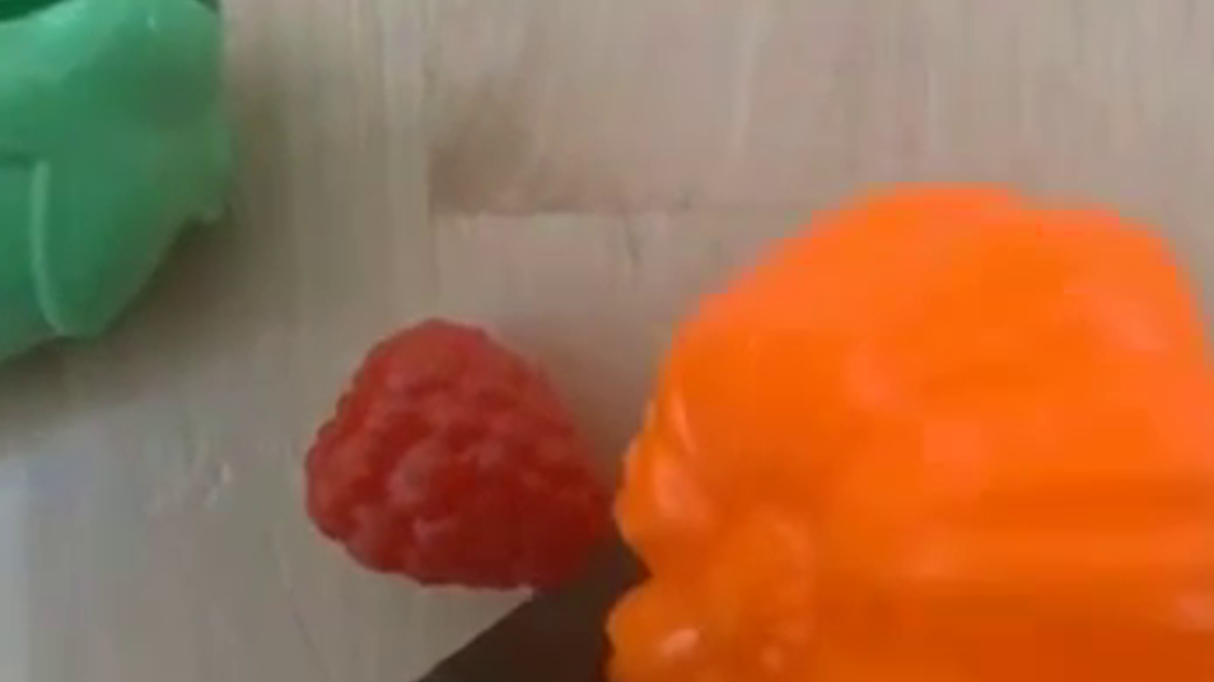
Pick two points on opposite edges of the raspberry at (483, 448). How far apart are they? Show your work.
Physical size ≈ 2.2 cm
Edge pixels: (398, 576), (536, 369)
Apparent size = √((536 - 398)² + (576 - 369)²) = 249 px
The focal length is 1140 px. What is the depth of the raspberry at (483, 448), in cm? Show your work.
Depth = focal length × physical size / apparent size = 1140 × 2.2 / 249 = 10.1 cm
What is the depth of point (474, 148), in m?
0.117
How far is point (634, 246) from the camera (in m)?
0.115
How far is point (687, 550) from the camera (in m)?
0.076
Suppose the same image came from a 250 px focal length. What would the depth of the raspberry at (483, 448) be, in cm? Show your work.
Depth = focal length × physical size / apparent size = 250 × 2.2 / 249 = 2.2 cm
